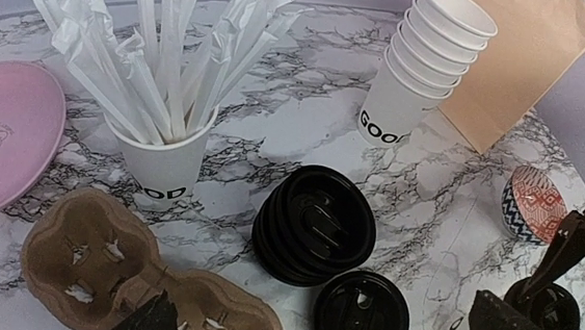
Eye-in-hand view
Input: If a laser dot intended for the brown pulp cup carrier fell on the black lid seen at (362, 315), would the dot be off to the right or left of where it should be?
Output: right
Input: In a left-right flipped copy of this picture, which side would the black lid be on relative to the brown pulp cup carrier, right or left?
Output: left
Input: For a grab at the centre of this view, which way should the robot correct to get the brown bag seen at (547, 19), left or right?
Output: right
